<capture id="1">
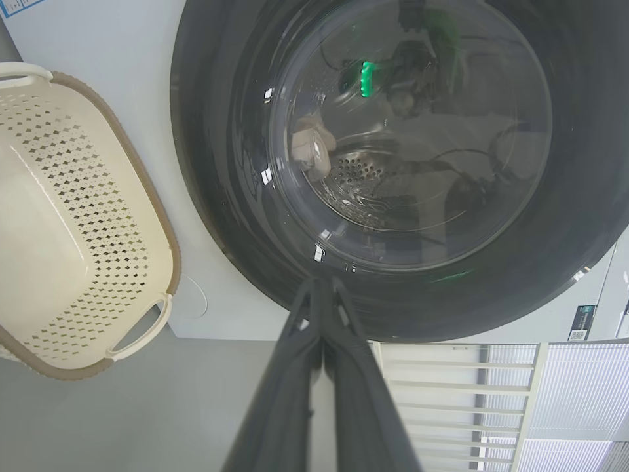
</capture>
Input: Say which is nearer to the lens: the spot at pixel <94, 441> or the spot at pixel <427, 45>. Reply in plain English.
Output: The spot at pixel <427, 45> is the nearer one.
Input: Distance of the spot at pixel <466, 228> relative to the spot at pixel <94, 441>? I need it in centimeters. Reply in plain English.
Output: Looks like 57.0 cm.
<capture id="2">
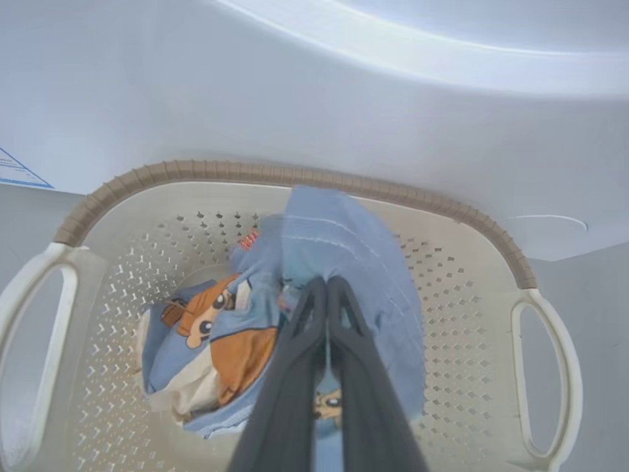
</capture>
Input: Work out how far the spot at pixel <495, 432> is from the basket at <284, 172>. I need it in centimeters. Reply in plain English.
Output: roughly 22.6 cm
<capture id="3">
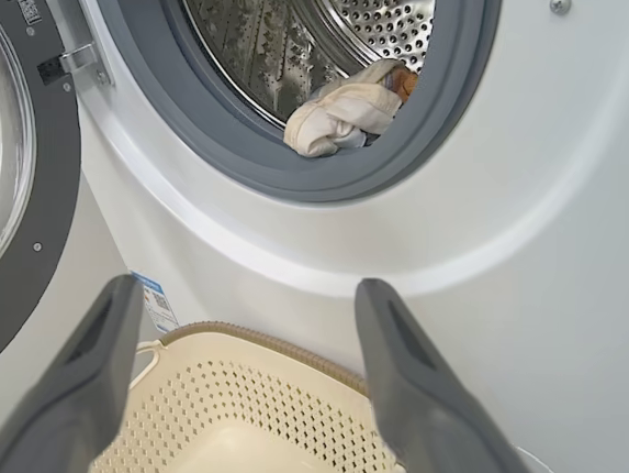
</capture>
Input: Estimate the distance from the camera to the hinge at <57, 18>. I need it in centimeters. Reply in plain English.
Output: Depth: 43.1 cm.
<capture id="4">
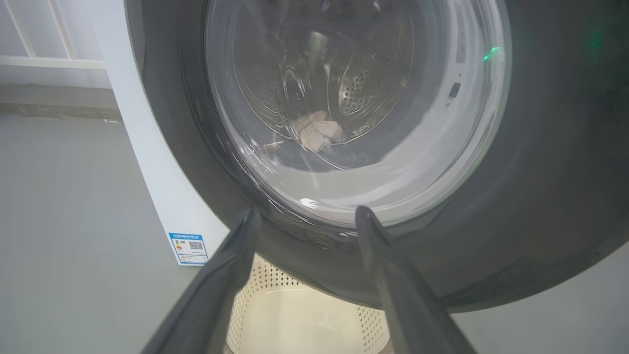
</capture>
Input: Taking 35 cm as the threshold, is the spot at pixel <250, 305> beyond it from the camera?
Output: yes
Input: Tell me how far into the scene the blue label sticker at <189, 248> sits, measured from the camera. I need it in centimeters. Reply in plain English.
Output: It's about 50.5 cm away.
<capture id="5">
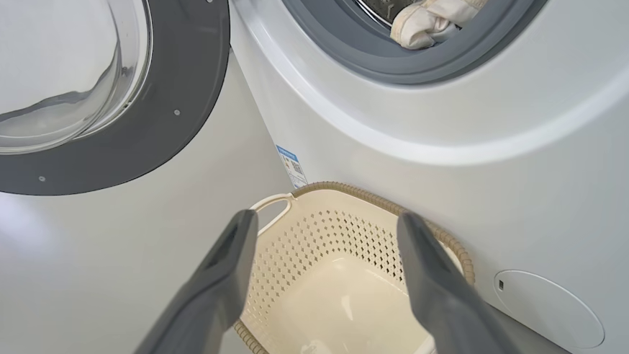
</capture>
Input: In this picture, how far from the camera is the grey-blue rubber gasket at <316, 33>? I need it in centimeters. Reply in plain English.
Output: 38.1 cm.
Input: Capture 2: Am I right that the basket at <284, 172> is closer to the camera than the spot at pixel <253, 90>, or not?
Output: no
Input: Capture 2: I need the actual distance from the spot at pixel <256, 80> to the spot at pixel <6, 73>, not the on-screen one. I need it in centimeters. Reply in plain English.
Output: Around 11.6 cm.
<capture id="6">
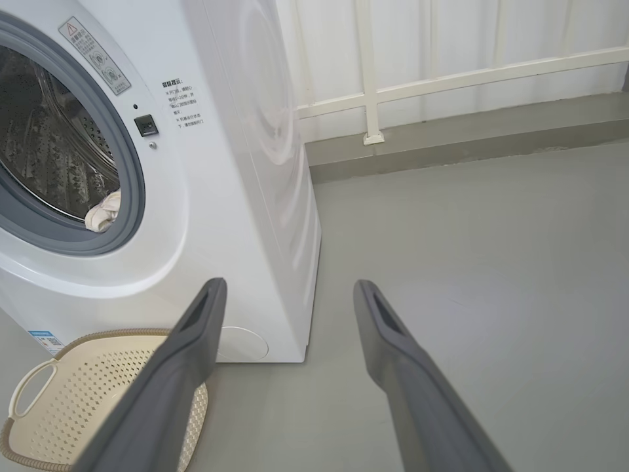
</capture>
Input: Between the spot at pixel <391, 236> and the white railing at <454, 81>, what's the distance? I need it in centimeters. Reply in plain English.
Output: Roughly 55.1 cm.
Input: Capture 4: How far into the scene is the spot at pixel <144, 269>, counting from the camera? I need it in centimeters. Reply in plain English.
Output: About 54.2 cm from the camera.
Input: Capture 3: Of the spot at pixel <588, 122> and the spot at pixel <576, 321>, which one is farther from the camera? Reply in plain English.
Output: Probably the spot at pixel <576, 321>.
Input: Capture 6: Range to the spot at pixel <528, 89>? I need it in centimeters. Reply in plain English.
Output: Estimated at 110.5 cm.
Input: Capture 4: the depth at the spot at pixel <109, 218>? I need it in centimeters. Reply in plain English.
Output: It's about 63.4 cm away.
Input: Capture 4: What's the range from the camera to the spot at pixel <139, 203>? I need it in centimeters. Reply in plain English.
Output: 67.3 cm from the camera.
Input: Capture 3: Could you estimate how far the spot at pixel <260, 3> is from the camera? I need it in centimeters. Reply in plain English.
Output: Close to 55.4 cm.
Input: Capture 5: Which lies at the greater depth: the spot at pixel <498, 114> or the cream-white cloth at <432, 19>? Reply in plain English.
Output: Probably the cream-white cloth at <432, 19>.
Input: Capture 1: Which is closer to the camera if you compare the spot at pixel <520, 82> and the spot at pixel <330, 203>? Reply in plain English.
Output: Should be the spot at pixel <520, 82>.
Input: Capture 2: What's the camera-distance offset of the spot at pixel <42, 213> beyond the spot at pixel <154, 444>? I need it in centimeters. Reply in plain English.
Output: The spot at pixel <42, 213> is farther by 6.0 cm.
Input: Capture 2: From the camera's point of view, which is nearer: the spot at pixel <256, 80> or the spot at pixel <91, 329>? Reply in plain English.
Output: The spot at pixel <256, 80>, I think.
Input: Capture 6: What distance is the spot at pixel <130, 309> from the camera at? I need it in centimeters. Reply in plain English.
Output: Its depth is about 50.3 cm.
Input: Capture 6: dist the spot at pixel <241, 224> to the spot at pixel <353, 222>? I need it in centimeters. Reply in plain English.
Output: About 55.9 cm.
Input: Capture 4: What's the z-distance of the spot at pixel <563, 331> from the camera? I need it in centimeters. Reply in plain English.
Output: I'd say 50.1 cm.
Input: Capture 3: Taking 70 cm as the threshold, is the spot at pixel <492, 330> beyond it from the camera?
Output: no
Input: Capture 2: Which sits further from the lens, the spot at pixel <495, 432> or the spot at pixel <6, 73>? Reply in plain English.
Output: That would be the spot at pixel <495, 432>.
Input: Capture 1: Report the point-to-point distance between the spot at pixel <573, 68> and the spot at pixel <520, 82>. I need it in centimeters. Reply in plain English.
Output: The distance is about 4.2 cm.
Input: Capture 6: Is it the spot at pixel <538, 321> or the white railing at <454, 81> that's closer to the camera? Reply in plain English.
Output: Looks like the spot at pixel <538, 321>.
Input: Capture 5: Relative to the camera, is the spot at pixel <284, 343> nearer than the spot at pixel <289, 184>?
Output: yes
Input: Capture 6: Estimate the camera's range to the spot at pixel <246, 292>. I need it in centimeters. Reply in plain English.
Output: 45.3 cm or so.
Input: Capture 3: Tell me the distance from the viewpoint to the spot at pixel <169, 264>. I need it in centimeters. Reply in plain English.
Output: It's 58.1 cm away.
